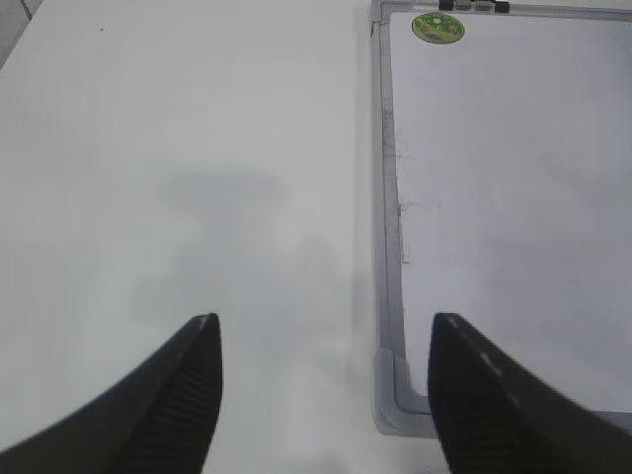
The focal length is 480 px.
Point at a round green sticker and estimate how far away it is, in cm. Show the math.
Pixel: (439, 29)
Opposite edges: (412, 28), (464, 28)
Apparent size = 464 - 412 = 52 px
True size ≈ 5.0 cm
Distance from the camera = focal length · true size / apparent size = 480 · 5.0 / 52 = 46.2 cm
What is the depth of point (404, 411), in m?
0.26
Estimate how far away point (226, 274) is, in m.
0.32
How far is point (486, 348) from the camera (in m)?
0.10
